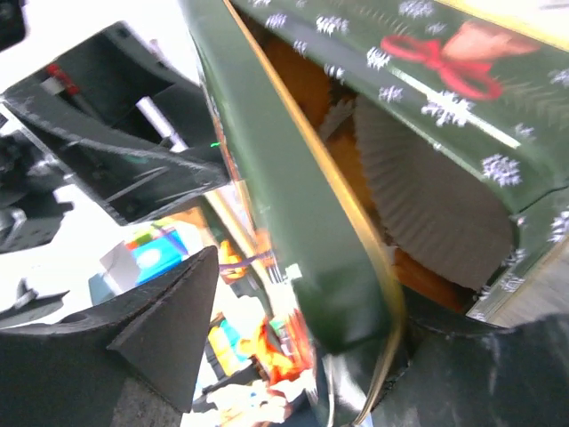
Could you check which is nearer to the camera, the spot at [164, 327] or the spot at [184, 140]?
The spot at [164, 327].

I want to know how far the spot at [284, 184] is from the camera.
Around 83 millimetres.

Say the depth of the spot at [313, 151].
Around 86 millimetres.

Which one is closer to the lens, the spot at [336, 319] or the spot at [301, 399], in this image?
The spot at [336, 319].

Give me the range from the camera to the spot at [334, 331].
Around 74 millimetres.

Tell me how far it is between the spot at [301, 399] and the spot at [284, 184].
Around 1161 millimetres.

